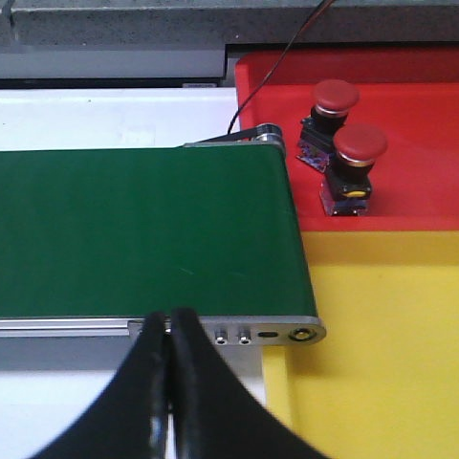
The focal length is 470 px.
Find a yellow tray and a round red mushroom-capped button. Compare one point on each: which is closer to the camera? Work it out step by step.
Yellow tray: at (386, 387), depth ≈ 30.8 cm
Round red mushroom-capped button: at (334, 95), depth ≈ 39.3 cm
Comparison: 30.8 < 39.3
Closer to the camera: yellow tray
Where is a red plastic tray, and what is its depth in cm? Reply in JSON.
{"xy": [418, 91], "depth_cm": 51.4}
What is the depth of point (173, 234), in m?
0.315
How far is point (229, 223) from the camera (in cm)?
31.9
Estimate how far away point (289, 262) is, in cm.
29.5
